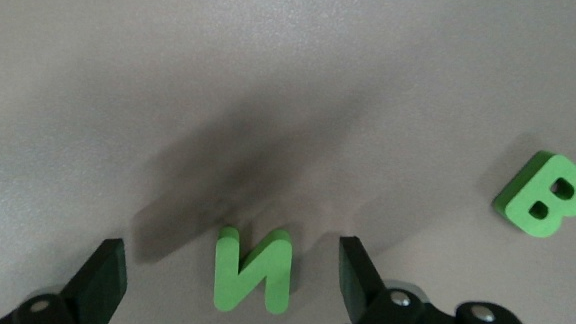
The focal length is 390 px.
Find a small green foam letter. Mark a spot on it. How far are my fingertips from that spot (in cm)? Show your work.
Where the fingertips would meet: at (232, 245), depth ≈ 16.4 cm
Small green foam letter: at (268, 263), depth ≈ 14.9 cm
Ahead = object depth - fingertip depth = 14.9 - 16.4 = -1.5 cm
Right of the fingertips ≈ 1.5 cm
Down from the fingertips ≈ 0.2 cm
Distance = √(ahead² + right² + down²) = √((-1.5)² + 1.5² + 0.2²) = 2.1 cm
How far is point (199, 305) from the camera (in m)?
0.159
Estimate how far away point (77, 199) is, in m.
0.151
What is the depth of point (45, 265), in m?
0.155
